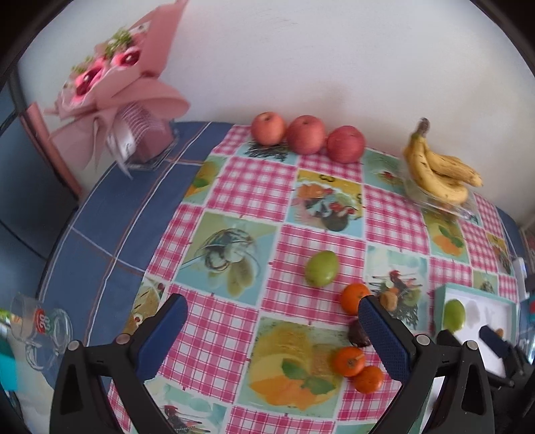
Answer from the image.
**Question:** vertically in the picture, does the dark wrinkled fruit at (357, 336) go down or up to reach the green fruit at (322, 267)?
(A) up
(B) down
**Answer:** A

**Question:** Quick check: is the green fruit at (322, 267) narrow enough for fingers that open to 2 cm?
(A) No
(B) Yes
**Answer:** A

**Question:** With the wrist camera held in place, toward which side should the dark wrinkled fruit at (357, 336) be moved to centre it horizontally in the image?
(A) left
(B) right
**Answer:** A

